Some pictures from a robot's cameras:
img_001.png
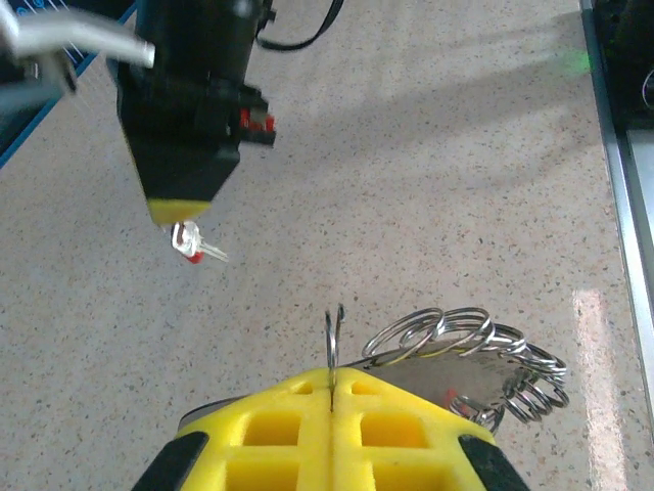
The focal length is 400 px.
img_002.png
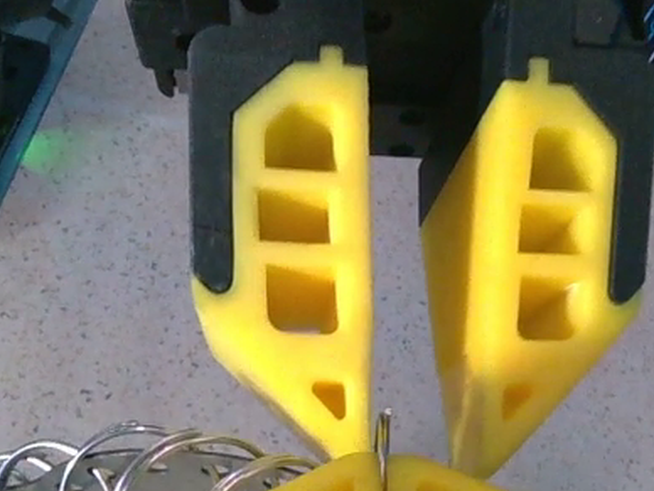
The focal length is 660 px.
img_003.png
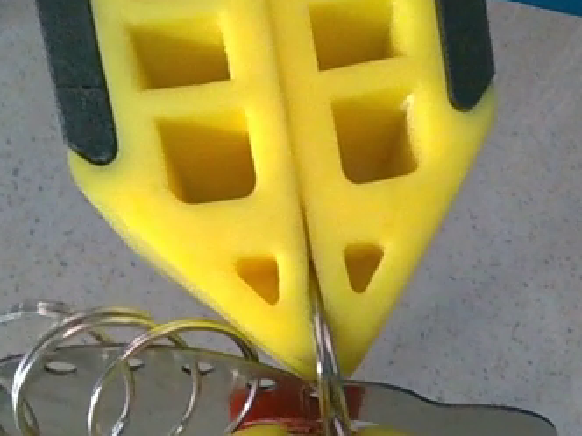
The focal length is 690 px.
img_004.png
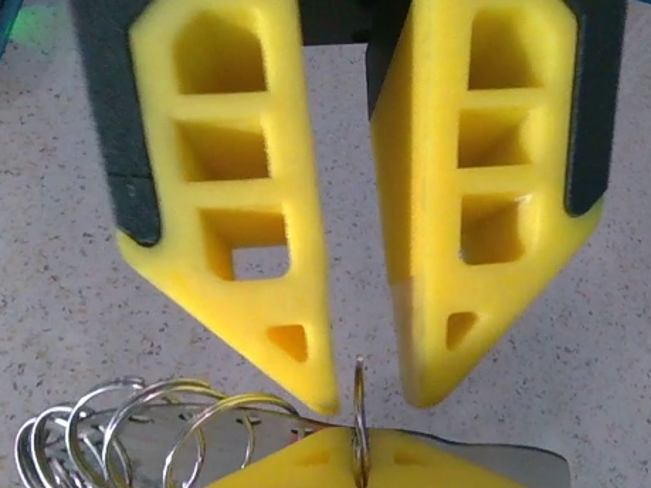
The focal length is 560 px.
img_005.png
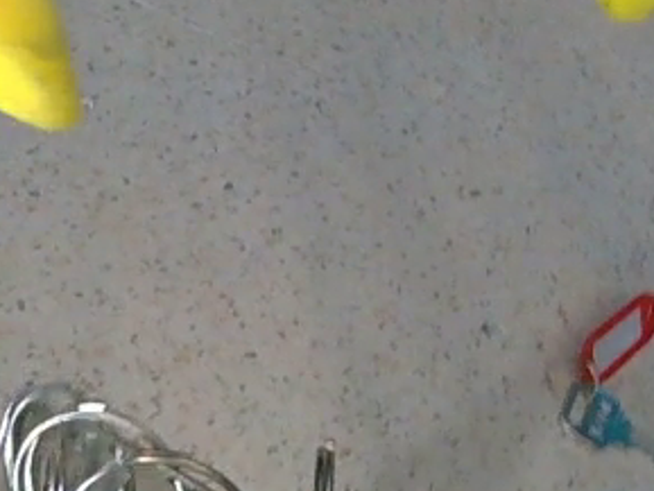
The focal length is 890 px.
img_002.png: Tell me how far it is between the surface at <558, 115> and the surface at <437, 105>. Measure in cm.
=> 4.2 cm
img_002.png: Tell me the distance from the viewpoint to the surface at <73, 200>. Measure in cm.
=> 40.0 cm
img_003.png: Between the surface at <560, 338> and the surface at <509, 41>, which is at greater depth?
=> The surface at <509, 41>
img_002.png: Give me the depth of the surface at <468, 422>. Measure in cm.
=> 10.1 cm
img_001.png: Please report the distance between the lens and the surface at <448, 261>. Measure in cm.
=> 31.5 cm
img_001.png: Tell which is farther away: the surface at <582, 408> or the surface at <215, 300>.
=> The surface at <215, 300>
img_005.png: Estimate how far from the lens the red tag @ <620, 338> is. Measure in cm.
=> 35.4 cm
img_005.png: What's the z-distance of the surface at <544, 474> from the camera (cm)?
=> 31.7 cm
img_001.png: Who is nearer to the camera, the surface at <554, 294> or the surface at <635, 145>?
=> The surface at <554, 294>
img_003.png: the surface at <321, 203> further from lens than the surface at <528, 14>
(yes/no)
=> No
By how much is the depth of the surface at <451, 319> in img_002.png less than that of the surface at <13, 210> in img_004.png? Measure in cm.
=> 18.4 cm
